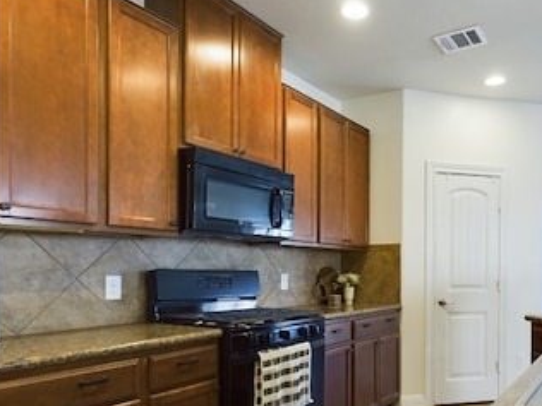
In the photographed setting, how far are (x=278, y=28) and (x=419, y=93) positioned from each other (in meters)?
1.36

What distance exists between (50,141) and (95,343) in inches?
31.3

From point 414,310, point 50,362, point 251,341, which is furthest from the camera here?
point 414,310

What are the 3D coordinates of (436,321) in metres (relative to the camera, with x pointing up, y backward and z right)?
(-0.97, -3.44, 1.36)

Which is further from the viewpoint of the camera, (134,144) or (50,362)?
(134,144)

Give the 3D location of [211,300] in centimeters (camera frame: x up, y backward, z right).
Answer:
(-58, -274, -32)

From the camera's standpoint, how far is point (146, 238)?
8.45 feet

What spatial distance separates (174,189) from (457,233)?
2.35 meters

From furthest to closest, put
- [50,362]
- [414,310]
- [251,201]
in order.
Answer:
[414,310]
[251,201]
[50,362]

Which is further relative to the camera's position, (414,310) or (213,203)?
(414,310)

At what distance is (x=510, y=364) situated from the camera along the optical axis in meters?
3.42

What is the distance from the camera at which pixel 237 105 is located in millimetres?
2699

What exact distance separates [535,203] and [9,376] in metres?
3.80

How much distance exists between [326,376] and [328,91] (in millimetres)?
2361

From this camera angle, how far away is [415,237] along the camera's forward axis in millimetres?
3528

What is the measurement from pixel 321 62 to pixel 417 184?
1.18 metres

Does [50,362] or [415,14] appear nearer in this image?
[50,362]

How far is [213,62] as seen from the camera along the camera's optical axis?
2.62 meters

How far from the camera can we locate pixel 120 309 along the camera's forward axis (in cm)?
242

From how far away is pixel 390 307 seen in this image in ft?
10.8

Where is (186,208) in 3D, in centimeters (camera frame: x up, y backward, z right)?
(-4, -235, -38)

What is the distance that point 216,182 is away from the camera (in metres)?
2.47

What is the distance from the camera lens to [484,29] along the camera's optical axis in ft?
8.98
